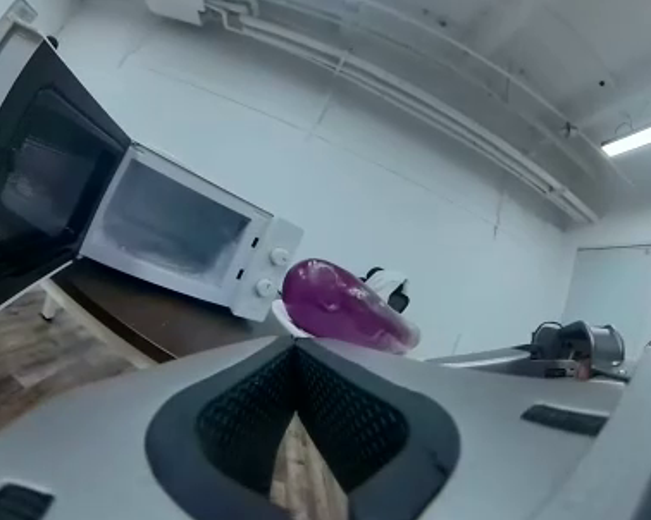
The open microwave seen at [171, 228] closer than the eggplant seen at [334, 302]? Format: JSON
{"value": false}
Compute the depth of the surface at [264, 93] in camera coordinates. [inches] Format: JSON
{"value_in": 92}
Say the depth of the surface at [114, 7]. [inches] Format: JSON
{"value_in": 72}
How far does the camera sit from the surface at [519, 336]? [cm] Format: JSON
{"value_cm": 295}
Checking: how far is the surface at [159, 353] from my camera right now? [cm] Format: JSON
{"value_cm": 32}
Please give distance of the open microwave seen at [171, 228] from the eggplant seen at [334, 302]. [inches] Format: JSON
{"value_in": 27}
